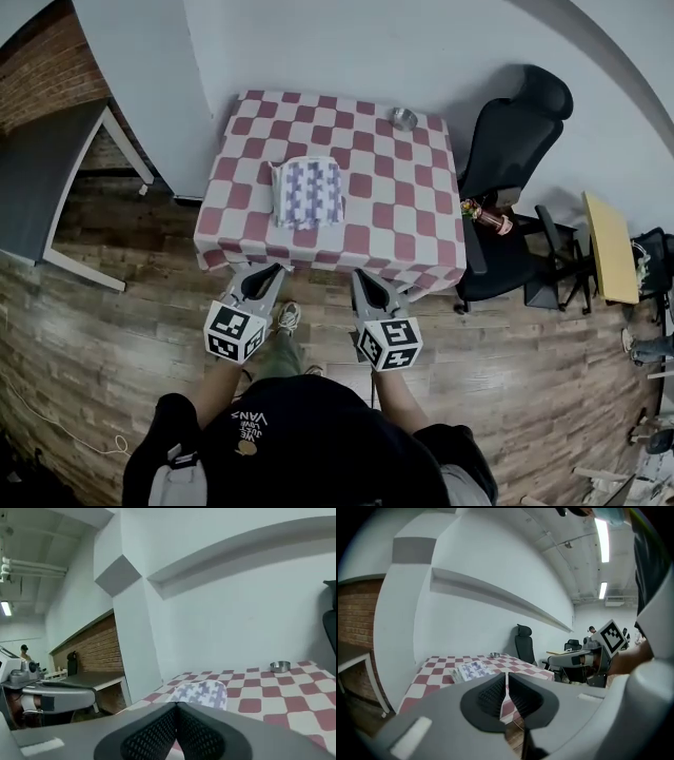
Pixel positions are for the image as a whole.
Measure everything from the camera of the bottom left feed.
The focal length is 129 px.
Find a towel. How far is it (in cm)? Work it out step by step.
Location: (201, 692)
Edges: (176, 688), (226, 696)
Span in the image = sqrt((226 - 176)^2 + (696 - 688)^2) = 51 px
True span: about 15.8 cm
Distance from the camera = focal length * true span / span in the image = 129 * 15.8 / 51 = 40.0 cm
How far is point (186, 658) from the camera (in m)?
0.918
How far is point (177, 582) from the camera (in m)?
0.893
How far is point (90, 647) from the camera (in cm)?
180.2
